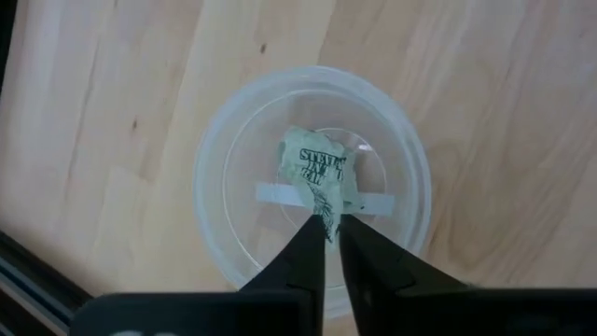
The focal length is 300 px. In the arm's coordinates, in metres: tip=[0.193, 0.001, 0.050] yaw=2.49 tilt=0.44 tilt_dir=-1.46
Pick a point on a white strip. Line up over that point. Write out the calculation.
White strip: pixel (373, 200)
Where the gripper would land: (352, 203)
Gap right in the image: about 0.009 m
Gap up in the image: about 0.001 m
Image right, in the arm's axes = (cos(yaw), sin(yaw)) = (cos(2.49), sin(2.49)) = (-0.795, 0.606)
Image up, in the arm's axes = (-sin(yaw), cos(yaw)) = (-0.606, -0.795)
Move = gap right * image right + gap up * image up = 0.009 * (-0.795, 0.606) + 0.001 * (-0.606, -0.795) = (-0.008, 0.005) m
Goal = tip + move = (0.193, 0.001) + (-0.008, 0.005) = (0.185, 0.006) m
Length of the move = sqrt((-0.008)^2 + 0.005^2) = 0.009 m
Lined up already (within 0.02 m)? 0.009 < 0.02, so yes
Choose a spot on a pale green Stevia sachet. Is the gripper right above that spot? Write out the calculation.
Pale green Stevia sachet: pixel (317, 168)
Where the gripper would land: (352, 203)
Gap right in the image: about -0.018 m
Gap up in the image: about 0.019 m
Image right, in the arm's axes = (cos(yaw), sin(yaw)) = (cos(2.49), sin(2.49)) = (-0.795, 0.606)
Image up, in the arm's axes = (-sin(yaw), cos(yaw)) = (-0.606, -0.795)
Move = gap right * image right + gap up * image up = -0.018 * (-0.795, 0.606) + 0.019 * (-0.606, -0.795) = (0.003, -0.026) m
Goal = tip + move = (0.193, 0.001) + (0.003, -0.026) = (0.196, -0.025) m
Length of the move = sqrt(0.003^2 + (-0.026)^2) = 0.026 m
Lined up (within 0.02 m)? 0.026 >= 0.02, so no
